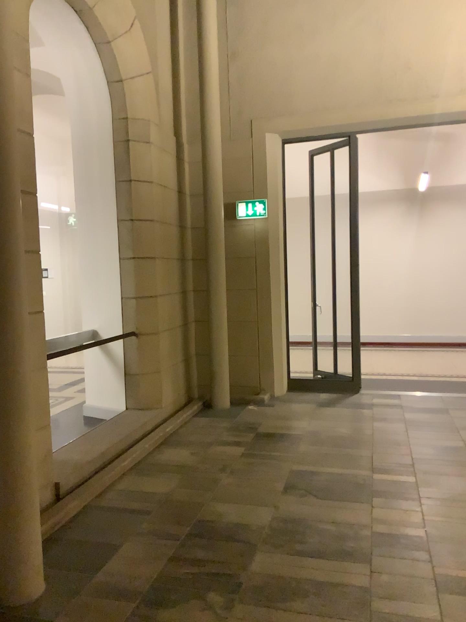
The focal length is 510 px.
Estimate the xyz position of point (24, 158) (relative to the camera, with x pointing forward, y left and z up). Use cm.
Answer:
(240, 97, 68)

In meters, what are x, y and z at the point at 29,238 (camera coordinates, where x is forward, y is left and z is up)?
(2.43, 0.96, 0.31)

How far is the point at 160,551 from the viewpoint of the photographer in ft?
9.25

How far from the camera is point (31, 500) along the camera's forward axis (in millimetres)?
2445

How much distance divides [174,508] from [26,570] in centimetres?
109

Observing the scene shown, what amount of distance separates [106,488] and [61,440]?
3.60ft

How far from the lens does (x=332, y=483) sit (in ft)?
11.9

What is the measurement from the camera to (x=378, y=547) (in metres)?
2.80

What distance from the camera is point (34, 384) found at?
8.07 ft

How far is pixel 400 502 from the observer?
3.30 meters

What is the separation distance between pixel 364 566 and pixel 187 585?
2.96ft

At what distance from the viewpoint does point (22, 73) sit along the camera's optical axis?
2.39 m

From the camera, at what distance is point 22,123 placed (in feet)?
7.88

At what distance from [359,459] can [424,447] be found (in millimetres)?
621

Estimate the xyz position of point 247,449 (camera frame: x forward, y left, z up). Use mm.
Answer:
(4375, -133, -1235)

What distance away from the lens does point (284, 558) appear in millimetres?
2709

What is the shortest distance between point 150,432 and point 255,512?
177cm
